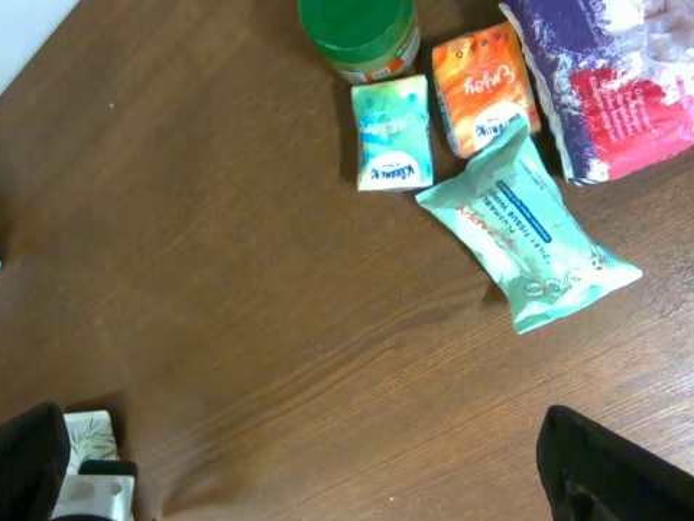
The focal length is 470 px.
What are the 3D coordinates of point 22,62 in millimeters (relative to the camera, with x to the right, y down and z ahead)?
(-322, -196, 431)

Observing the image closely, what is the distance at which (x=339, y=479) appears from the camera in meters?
0.388

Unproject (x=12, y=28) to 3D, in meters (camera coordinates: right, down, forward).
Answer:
(-0.305, -0.212, 0.394)

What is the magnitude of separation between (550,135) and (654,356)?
16.2cm

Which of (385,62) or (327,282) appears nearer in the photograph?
(385,62)

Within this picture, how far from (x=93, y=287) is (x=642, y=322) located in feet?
1.486

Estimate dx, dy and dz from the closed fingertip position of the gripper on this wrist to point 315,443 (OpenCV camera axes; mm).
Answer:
(-16, 118, 296)

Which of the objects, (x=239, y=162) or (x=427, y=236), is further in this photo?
(x=239, y=162)

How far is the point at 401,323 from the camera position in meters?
0.367

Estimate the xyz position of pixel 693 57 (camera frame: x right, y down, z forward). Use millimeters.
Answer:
(176, -104, 258)

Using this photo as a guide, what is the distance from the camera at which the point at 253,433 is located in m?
0.403

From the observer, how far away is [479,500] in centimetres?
36.4

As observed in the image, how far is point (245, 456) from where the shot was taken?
1.334ft

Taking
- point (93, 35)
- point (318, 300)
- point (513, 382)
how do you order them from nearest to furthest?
point (513, 382) → point (318, 300) → point (93, 35)

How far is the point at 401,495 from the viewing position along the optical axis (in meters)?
0.378

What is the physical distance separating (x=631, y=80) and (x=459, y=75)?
0.098 metres

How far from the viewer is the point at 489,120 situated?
320mm

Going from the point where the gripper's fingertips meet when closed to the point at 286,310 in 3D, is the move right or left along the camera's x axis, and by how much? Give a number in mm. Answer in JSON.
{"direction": "left", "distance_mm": 40}

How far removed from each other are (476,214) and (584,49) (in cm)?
10.8

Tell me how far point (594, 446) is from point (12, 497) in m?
0.099

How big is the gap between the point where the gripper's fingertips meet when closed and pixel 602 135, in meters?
0.258

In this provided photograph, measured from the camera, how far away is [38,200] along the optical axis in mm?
441

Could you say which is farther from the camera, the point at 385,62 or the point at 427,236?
the point at 427,236

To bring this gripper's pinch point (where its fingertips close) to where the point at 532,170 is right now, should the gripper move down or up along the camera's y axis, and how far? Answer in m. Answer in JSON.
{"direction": "up", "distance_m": 0.091}

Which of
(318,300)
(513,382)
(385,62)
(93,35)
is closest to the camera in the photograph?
(385,62)

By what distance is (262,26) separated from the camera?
1.236ft

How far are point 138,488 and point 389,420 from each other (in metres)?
0.262
